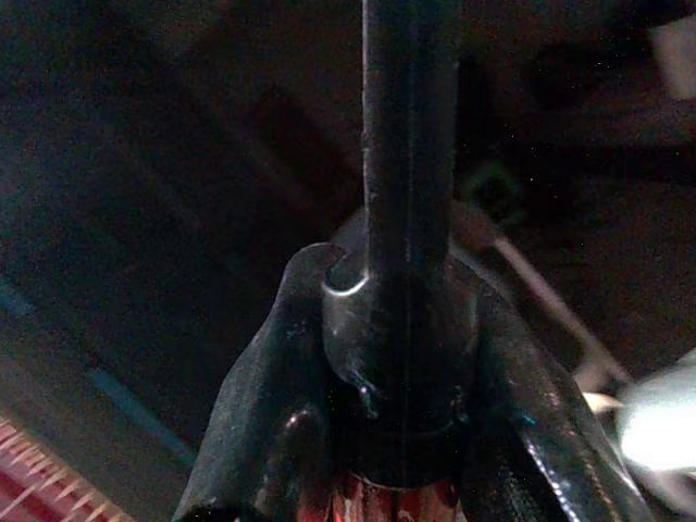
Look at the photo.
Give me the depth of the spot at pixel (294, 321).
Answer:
6.6 cm
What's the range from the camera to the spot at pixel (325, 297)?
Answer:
6.4 cm
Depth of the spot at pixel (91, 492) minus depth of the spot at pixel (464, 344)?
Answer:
44.1 cm
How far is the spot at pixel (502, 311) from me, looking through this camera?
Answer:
7.1 cm
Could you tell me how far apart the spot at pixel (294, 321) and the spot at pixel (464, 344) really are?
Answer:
2.5 cm
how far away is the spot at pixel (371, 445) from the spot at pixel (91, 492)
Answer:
57.9 cm
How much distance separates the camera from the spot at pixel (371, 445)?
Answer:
6.5 cm
